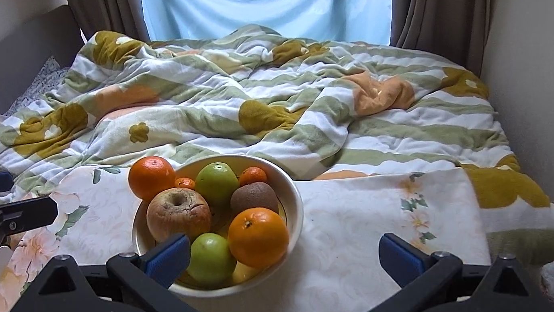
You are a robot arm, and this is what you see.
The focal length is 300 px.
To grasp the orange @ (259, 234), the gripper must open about 0.06 m.
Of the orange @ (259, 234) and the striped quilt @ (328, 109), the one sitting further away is the striped quilt.
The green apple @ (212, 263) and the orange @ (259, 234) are 0.05 m apart.
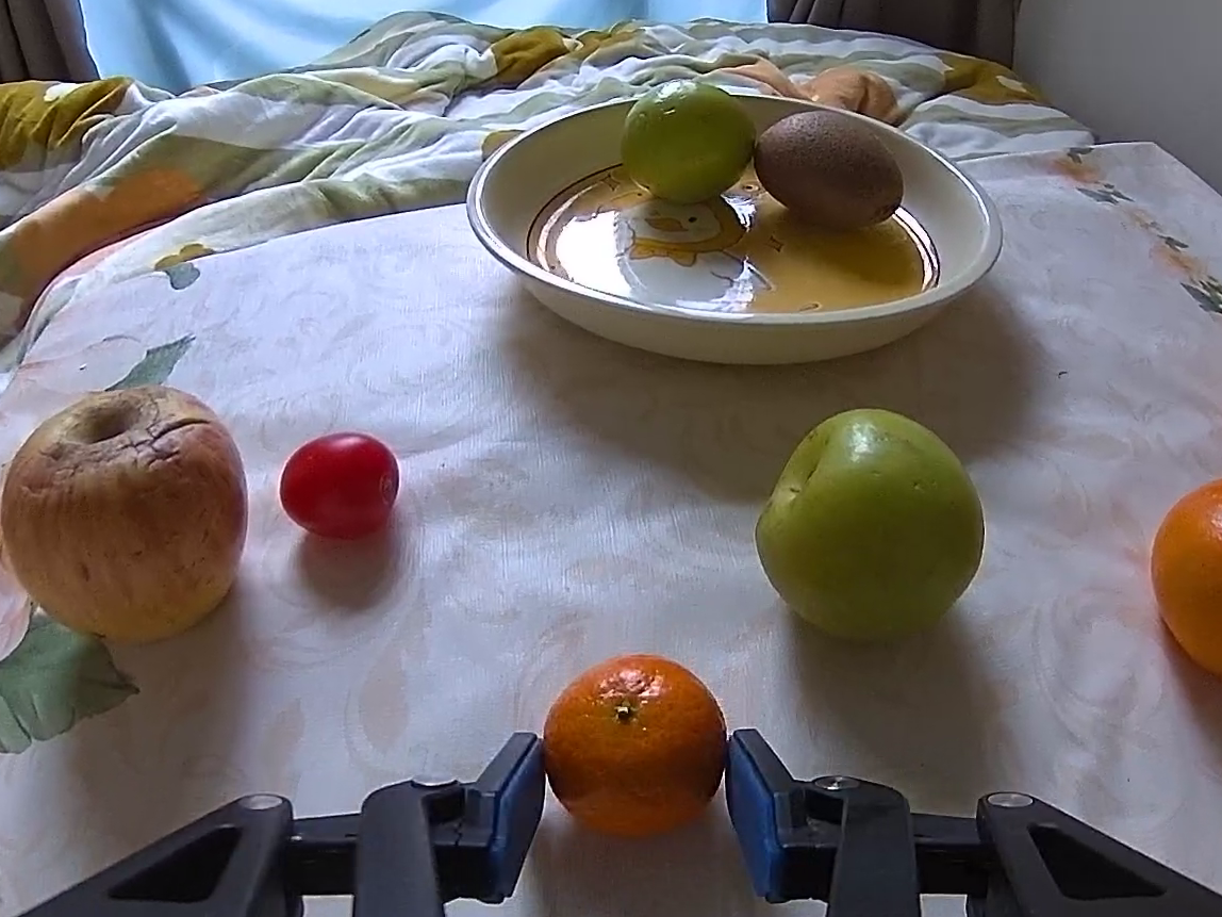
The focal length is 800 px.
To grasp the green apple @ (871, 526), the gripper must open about 0.05 m.
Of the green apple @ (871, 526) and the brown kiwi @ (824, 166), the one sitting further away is the brown kiwi.
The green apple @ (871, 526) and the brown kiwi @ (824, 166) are 0.18 m apart.
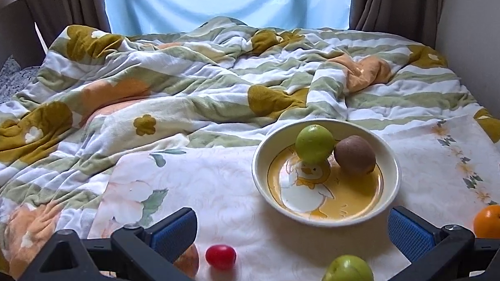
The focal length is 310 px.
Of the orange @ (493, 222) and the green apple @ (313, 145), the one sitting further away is the green apple.
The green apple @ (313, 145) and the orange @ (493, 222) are 0.26 m apart.
